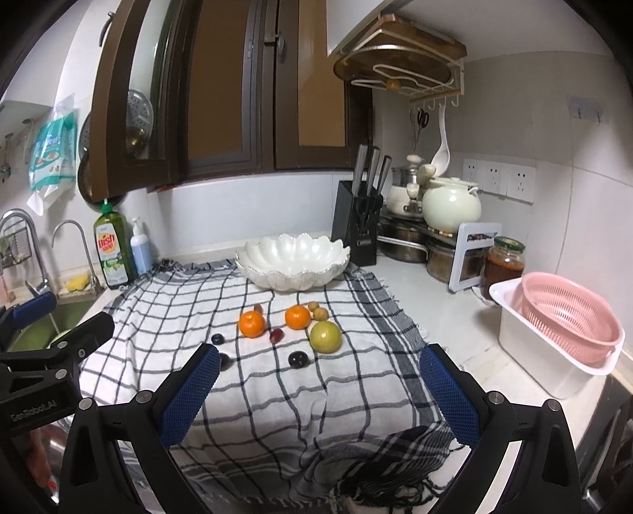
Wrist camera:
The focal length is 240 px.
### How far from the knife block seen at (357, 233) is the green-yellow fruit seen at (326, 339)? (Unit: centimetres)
37.1

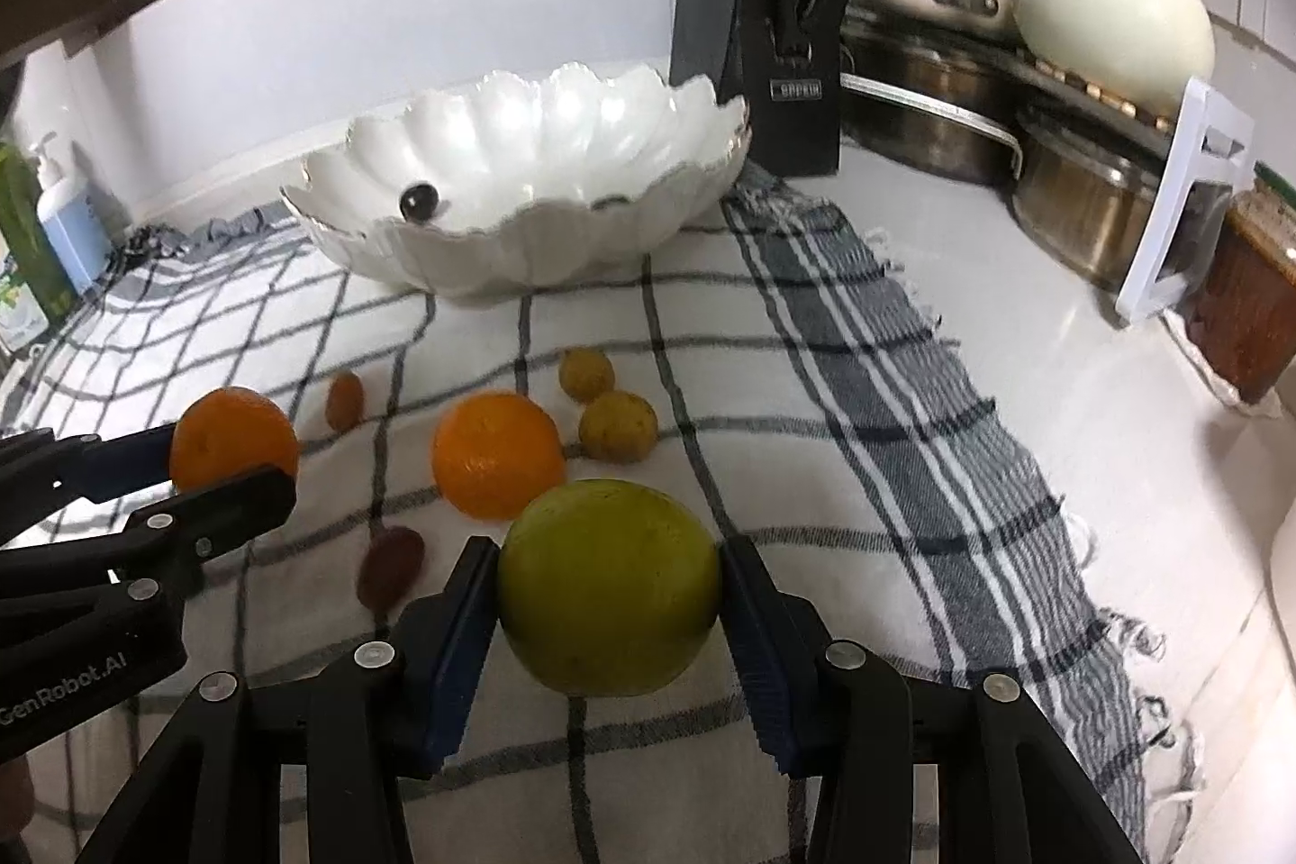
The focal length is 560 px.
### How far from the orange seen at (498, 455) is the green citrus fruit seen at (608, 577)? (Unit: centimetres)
8.4

